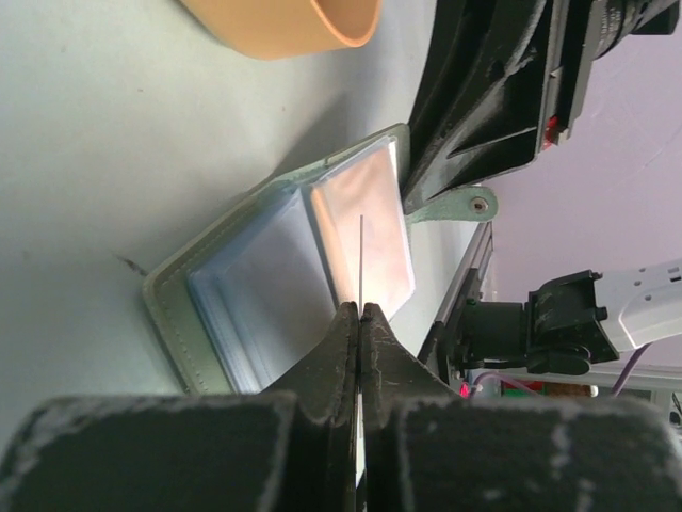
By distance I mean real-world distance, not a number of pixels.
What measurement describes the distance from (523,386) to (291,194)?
610mm

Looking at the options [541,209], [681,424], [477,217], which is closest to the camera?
[477,217]

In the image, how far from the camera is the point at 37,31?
0.335 feet

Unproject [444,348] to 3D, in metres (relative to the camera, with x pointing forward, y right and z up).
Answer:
(0.413, 0.095, -0.084)

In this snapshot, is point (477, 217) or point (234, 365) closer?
point (234, 365)

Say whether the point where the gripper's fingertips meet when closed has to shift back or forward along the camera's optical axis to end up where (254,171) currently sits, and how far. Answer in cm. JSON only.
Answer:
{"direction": "forward", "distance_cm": 2.3}

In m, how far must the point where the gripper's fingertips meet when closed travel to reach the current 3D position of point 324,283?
0.05

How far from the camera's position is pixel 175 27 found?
0.14m

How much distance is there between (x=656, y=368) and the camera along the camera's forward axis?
0.75m

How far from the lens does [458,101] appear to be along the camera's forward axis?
216 mm

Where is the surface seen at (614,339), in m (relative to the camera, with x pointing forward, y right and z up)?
(0.399, 0.248, -0.076)

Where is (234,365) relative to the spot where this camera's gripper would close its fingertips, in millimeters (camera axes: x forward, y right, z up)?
(-1, -40, -17)

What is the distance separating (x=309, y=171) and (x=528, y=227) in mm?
643

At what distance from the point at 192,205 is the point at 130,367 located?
0.165 ft

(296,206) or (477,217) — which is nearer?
(296,206)

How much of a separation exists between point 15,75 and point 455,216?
8.05 inches

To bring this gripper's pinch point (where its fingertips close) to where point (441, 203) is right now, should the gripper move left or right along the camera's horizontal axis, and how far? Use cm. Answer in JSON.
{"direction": "right", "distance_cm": 5.0}

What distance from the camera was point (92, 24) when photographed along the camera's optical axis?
0.11 metres

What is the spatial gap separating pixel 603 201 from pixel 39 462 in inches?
30.73

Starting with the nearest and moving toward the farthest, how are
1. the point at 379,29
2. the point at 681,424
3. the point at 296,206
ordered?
the point at 296,206 < the point at 379,29 < the point at 681,424

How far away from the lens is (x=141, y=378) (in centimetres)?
12.5

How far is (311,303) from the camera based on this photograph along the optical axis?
18.6 cm

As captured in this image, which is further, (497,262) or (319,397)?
(497,262)

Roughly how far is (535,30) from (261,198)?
0.454ft

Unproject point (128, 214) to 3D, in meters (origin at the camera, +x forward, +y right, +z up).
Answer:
(0.122, -0.055, 0.011)

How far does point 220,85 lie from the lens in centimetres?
15.6

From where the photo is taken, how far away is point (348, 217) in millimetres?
206
